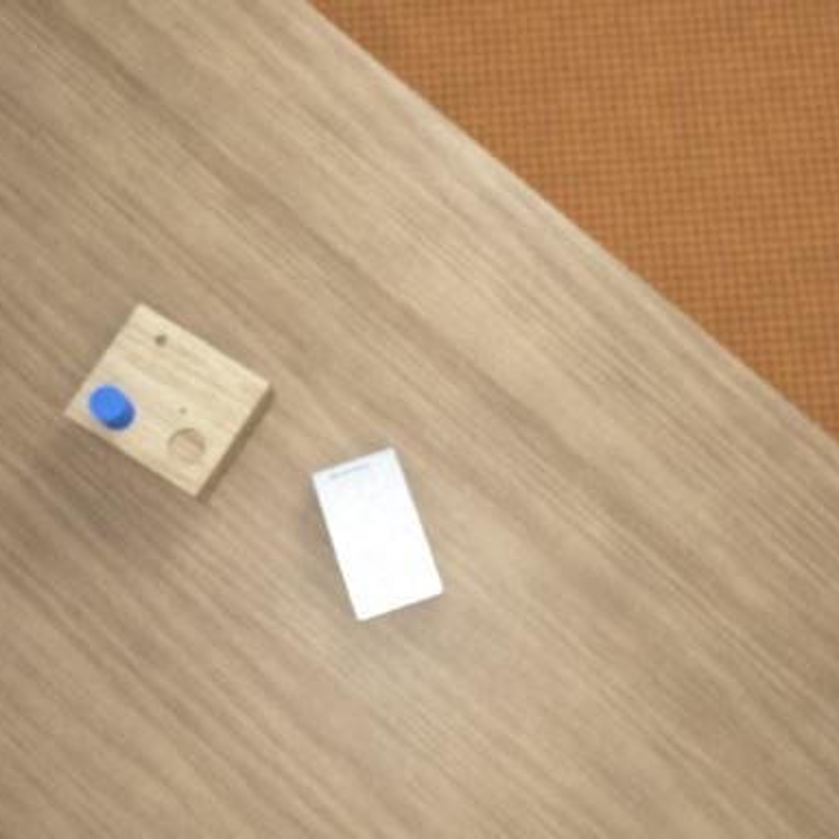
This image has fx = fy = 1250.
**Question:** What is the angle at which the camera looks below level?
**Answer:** roughly 78°

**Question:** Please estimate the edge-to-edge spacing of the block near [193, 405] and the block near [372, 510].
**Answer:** roughly 5.3 cm

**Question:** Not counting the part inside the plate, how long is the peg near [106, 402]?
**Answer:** roughly 3.3 cm

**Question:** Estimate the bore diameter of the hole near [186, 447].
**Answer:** roughly 2.6 cm

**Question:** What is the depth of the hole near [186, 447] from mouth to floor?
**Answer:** roughly 0.9 cm

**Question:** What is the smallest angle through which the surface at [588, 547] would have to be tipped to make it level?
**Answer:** roughly 0°

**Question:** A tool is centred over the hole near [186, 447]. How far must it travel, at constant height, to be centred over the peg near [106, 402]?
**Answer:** roughly 5.1 cm

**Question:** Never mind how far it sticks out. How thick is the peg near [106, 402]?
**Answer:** roughly 2.3 cm

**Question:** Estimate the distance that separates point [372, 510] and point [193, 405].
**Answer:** roughly 13.8 cm

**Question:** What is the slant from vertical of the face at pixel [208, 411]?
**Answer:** roughly 90°

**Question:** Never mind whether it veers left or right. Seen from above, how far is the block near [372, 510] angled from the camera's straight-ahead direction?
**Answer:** roughly 20°

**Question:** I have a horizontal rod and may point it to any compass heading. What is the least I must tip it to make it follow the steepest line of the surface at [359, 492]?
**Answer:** roughly 0°

